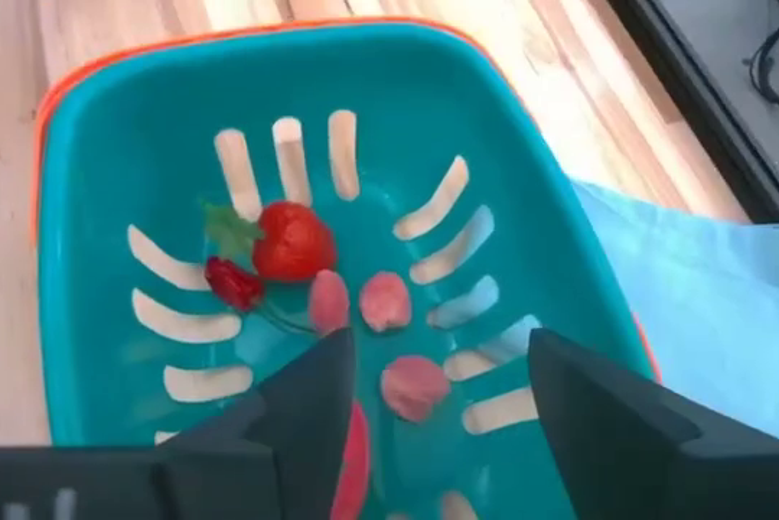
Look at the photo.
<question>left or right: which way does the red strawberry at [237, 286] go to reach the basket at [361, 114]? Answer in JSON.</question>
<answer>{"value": "right"}</answer>
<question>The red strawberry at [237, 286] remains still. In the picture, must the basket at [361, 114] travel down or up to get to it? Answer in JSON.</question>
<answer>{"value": "down"}</answer>
